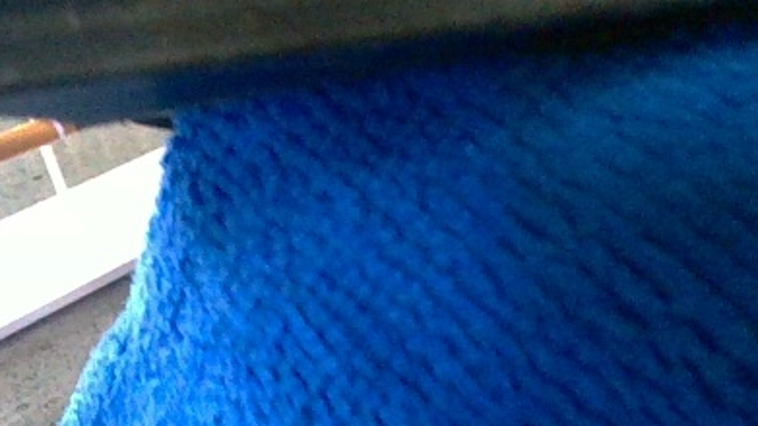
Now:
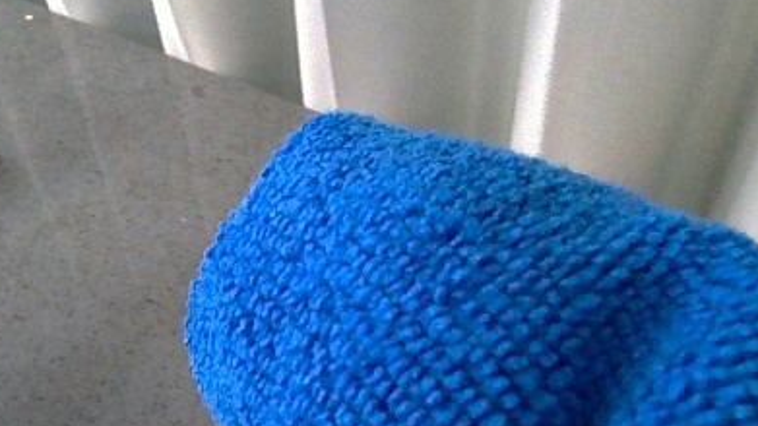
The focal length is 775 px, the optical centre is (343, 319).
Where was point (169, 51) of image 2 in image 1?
hidden
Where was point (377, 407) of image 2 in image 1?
moved
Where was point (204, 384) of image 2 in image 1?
moved
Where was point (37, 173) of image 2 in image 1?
hidden
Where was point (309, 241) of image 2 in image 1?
moved
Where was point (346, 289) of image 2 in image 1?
moved
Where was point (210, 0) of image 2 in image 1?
hidden
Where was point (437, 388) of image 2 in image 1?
moved
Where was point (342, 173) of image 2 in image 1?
moved
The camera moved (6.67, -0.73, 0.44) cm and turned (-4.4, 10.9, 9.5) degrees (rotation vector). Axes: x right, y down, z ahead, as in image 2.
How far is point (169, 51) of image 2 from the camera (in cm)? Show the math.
In image 1: hidden, so can't triangulate
Depth ≈ 63.3 cm
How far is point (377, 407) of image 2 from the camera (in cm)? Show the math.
In image 1: it moved, so can't triangulate
Depth ≈ 6.2 cm
